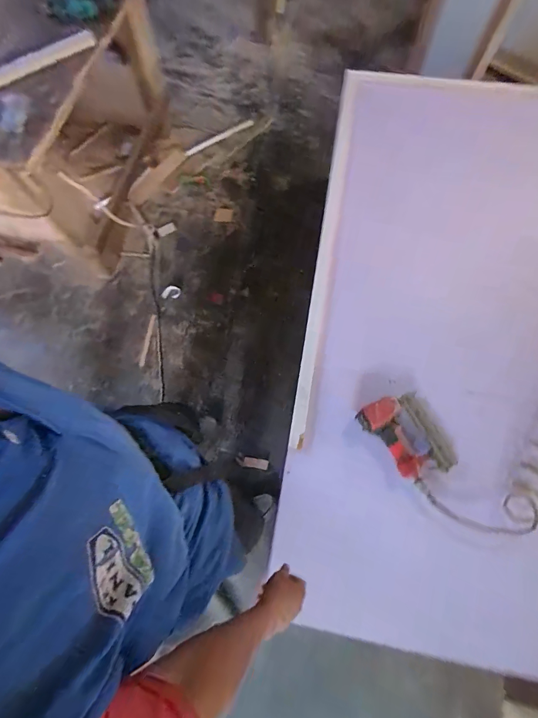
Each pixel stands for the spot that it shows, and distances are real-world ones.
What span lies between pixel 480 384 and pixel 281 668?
149.3cm

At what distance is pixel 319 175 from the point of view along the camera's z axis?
1809mm

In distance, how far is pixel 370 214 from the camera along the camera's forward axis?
192.3 centimetres

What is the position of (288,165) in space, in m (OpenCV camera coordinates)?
(0.100, -1.011, 1.826)

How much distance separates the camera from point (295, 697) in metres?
1.437

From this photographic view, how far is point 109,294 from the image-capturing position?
1.617 meters

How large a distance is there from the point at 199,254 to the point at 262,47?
1415 mm

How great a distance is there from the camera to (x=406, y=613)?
804 millimetres

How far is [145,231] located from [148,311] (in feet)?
1.234

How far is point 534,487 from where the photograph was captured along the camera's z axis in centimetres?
82.4

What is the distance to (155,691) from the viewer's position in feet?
0.930

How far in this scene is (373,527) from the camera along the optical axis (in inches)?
36.33

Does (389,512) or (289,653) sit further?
(289,653)

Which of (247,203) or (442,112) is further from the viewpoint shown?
(247,203)

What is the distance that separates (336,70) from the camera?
1.958 m

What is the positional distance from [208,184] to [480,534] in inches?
71.67

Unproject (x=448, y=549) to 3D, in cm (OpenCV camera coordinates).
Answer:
(43.8, 46.4, 85.4)

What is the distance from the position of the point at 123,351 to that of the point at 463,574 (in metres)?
1.407

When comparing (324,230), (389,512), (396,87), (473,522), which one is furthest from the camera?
(324,230)

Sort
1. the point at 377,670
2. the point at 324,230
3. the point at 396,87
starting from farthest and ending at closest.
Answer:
the point at 324,230, the point at 377,670, the point at 396,87

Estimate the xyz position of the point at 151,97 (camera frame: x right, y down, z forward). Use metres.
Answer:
(-0.614, -1.371, 1.832)

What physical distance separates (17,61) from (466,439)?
1622 millimetres

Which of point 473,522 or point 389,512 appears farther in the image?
point 389,512
